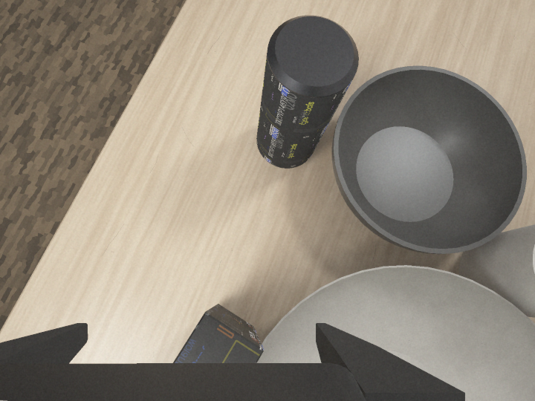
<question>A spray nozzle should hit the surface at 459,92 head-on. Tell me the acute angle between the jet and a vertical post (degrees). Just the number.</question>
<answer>76</answer>
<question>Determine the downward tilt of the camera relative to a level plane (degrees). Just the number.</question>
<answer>76</answer>
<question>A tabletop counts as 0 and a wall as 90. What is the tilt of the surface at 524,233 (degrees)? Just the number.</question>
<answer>89</answer>
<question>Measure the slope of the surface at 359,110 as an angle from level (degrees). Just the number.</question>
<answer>60</answer>
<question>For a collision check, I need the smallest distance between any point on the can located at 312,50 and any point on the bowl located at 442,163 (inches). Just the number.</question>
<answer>0.3</answer>
